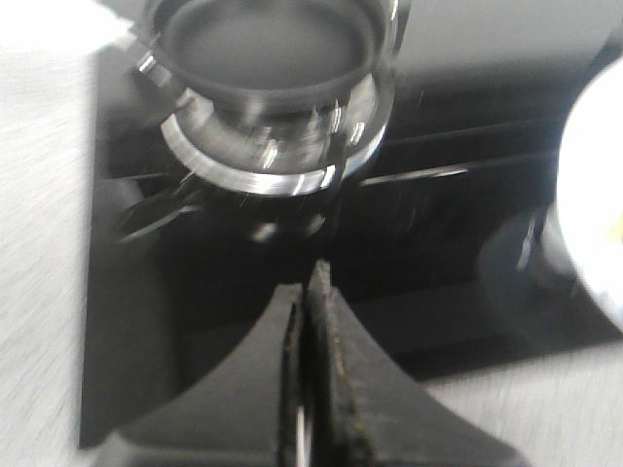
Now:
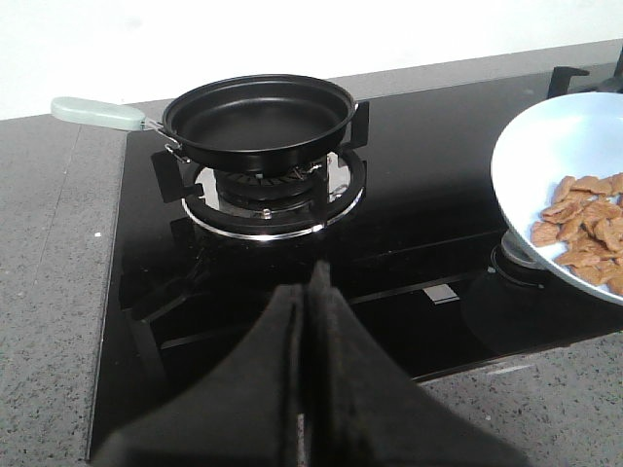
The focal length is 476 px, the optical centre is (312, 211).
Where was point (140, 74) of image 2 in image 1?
out of view
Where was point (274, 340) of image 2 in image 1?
on the gripper
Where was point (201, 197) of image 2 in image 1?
[193, 116]
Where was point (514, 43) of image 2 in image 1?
out of view
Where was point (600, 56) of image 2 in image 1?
out of view
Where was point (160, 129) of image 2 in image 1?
[138, 42]
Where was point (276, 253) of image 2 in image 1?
[281, 200]
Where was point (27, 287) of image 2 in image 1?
out of view
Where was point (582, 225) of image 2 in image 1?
out of view
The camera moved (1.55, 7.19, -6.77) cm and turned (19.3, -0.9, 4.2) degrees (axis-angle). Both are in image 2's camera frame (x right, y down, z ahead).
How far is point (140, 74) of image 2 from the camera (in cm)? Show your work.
Match in image 1: out of view, so can't triangulate
Depth by eye ≈ 64.9 cm
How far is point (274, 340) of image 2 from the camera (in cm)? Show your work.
Match in image 1: it moves with the camera, so can't triangulate
Depth by eye ≈ 9.1 cm
